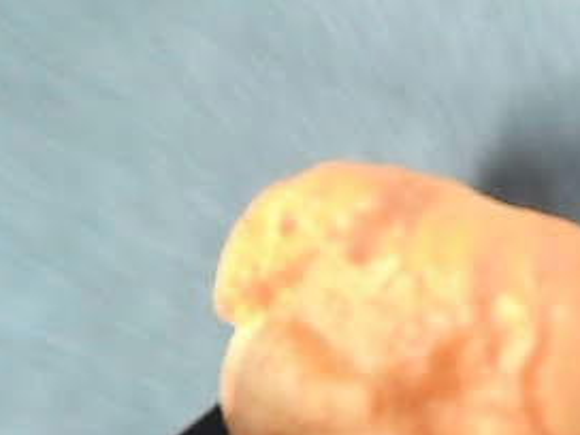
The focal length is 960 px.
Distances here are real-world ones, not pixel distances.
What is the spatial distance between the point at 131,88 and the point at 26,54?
2.4cm

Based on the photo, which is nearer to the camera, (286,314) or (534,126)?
(286,314)

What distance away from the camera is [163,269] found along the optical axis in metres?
0.19

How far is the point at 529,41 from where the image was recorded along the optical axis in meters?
0.17

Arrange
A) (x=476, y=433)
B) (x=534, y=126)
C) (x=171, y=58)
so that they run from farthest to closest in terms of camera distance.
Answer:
(x=171, y=58)
(x=534, y=126)
(x=476, y=433)

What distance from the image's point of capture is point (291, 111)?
18.4 centimetres

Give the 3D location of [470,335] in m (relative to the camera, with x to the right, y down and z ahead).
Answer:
(0.017, 0.011, 0.090)

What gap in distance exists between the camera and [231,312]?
0.10 m

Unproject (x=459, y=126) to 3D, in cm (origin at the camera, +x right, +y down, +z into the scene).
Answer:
(3.1, -1.7, 17.4)

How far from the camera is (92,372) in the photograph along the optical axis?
0.19 meters

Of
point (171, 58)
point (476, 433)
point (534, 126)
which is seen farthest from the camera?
point (171, 58)

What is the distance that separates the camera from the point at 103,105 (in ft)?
0.64

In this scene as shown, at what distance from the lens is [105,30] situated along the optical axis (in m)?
0.20

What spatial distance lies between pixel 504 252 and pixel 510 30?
0.09m

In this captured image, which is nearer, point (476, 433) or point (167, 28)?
point (476, 433)

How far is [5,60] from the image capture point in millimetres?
203

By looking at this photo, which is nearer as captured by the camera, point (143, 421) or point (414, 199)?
point (414, 199)

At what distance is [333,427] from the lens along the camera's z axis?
0.09 m

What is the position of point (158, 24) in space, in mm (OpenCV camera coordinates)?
(-26, -38, 194)

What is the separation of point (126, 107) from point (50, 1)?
2.9cm
